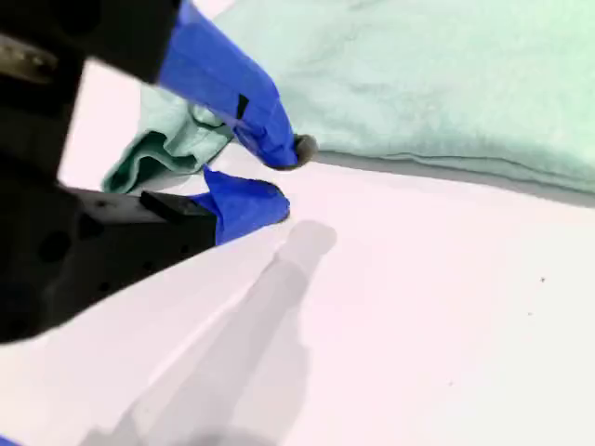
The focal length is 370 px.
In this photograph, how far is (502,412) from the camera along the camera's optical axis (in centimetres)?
10.5

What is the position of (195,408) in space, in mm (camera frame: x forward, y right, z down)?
(133, -38, 66)

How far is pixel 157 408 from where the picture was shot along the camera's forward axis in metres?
0.14

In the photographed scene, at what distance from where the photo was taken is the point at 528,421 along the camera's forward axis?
0.10 m

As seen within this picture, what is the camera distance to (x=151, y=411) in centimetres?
13.6

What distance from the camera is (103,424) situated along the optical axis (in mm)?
138

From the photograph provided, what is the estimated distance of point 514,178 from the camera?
13.8 centimetres

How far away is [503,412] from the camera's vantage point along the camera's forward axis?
0.343 ft

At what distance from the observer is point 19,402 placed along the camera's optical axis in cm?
15.3

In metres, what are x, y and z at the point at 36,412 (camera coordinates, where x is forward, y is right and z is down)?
(0.148, -0.108, 0.075)

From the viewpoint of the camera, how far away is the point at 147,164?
0.20m
